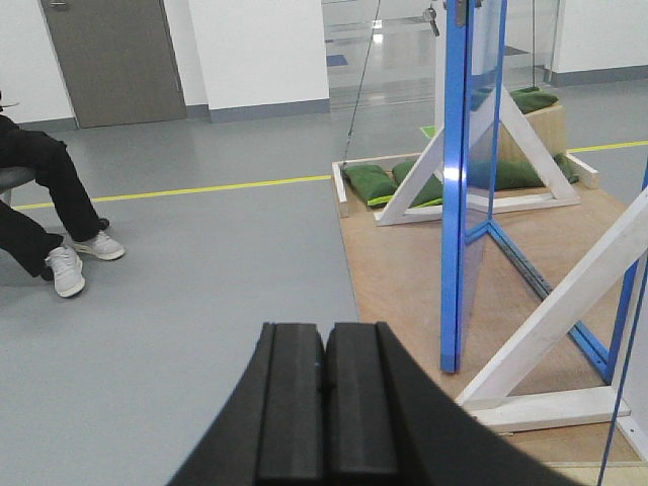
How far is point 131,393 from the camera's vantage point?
1.43 m

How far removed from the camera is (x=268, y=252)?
208.2 cm

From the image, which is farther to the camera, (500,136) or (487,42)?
(500,136)

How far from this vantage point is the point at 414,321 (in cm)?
157.1

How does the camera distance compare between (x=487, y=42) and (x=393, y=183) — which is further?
(x=393, y=183)

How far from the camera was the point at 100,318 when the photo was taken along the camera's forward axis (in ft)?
5.82

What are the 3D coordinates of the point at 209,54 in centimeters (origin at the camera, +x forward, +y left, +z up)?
(387.8, 87.7, 133.6)

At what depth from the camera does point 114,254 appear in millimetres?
2151

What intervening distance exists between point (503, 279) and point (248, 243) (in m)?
1.05

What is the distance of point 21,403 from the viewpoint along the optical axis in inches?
56.24

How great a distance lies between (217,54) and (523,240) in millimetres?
2864

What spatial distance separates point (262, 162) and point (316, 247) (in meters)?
1.21

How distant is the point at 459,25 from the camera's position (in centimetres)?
86.3

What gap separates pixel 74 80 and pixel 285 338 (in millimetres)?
4717

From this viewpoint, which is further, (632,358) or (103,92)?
(103,92)

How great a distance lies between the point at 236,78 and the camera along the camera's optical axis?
3.96 metres

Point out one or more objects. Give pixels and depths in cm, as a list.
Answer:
- wooden platform [396,263]: 188.4 cm
- blue door [453,224]: 106.6 cm

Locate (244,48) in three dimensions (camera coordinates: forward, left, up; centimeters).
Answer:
(386.5, 60.2, 137.9)
